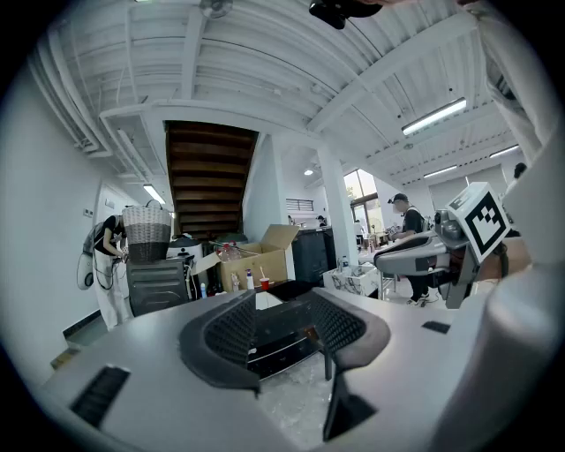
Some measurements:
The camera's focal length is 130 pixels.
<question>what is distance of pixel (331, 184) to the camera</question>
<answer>about 1.88 m</answer>
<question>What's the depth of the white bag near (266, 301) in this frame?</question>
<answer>about 0.91 m</answer>
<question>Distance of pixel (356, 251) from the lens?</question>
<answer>about 1.76 m</answer>
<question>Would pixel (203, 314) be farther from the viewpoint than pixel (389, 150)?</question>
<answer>no</answer>
